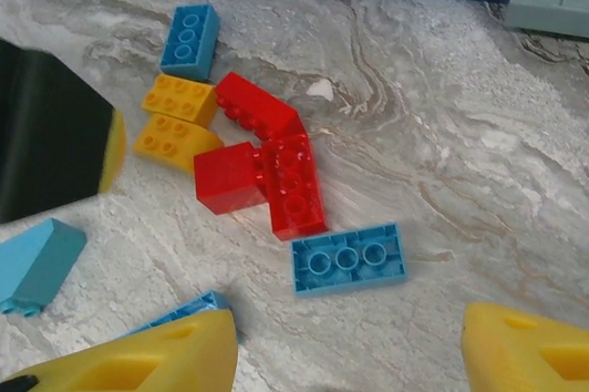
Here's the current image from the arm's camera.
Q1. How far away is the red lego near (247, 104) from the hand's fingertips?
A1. 222 mm.

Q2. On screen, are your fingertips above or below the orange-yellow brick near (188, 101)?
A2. Below.

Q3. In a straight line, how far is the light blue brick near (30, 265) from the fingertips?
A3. 256 mm.

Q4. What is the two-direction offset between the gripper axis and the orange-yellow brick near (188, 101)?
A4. Left: 113 mm, down: 22 mm.

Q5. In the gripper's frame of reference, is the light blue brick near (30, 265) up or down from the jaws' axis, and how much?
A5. Down: 95 mm.

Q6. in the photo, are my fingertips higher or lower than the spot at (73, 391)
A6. Higher.

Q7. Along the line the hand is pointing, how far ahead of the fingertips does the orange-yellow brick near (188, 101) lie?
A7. 235 mm.

